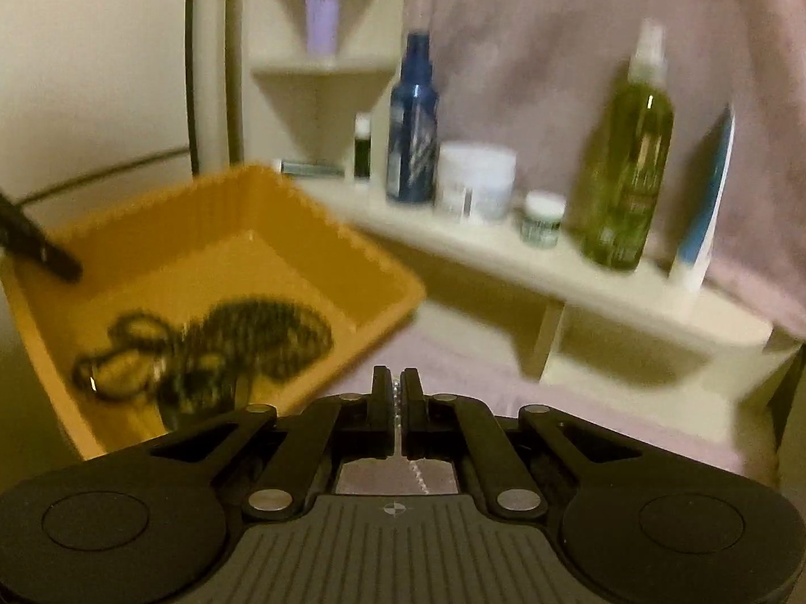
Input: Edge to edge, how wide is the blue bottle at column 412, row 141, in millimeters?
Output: It measures about 39mm.
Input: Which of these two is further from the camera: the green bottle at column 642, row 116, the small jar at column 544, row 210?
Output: The small jar is more distant.
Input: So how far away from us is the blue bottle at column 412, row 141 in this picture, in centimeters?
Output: Its depth is about 34.2cm.
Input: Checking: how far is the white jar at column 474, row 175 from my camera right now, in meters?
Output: Around 0.310m.
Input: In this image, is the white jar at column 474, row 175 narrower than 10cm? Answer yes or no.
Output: yes
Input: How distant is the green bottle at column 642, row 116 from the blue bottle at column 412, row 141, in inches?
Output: That's roughly 7.4in.
